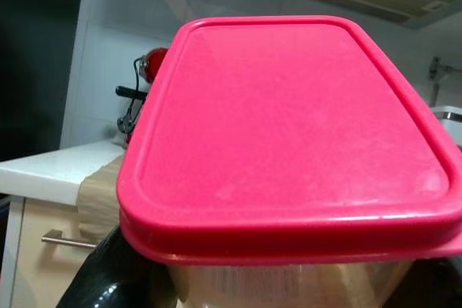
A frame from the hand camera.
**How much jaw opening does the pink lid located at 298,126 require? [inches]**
About 2.3 inches across.

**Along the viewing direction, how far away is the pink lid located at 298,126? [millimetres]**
Approximately 62 millimetres.

